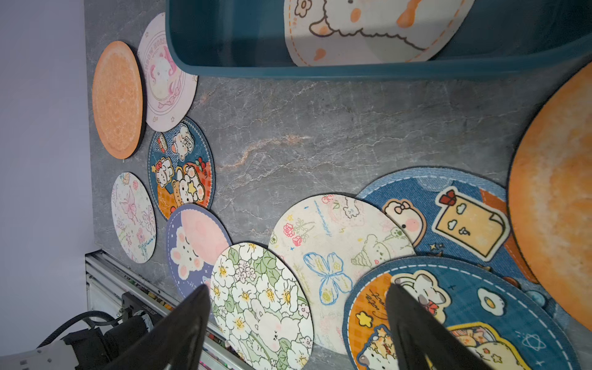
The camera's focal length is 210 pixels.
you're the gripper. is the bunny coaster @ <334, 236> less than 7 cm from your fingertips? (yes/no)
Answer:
no
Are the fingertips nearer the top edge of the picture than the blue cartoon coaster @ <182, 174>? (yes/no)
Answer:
no
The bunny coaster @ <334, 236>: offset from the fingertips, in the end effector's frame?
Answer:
4.1 cm to the right, 6.6 cm down and 11.9 cm forward
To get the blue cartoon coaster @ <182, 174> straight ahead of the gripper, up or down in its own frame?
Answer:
down
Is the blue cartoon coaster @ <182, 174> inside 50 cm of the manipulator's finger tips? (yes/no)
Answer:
yes
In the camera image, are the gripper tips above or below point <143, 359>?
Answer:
above
